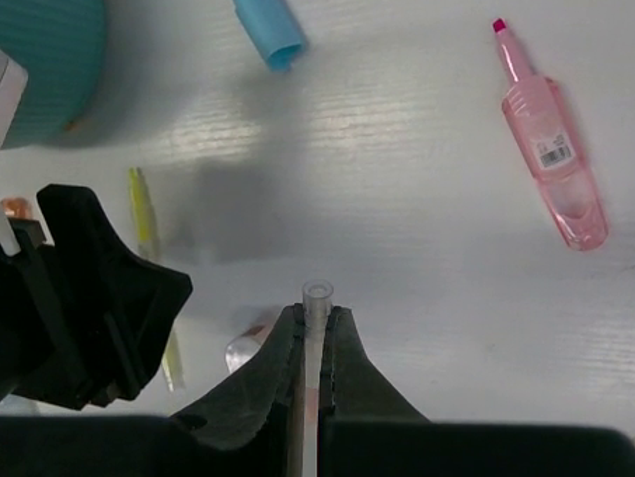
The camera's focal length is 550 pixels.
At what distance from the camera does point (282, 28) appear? 0.284 metres.
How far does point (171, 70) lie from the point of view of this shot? 0.324 metres.
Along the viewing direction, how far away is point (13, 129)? 0.295 metres.
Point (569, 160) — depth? 0.253 metres.
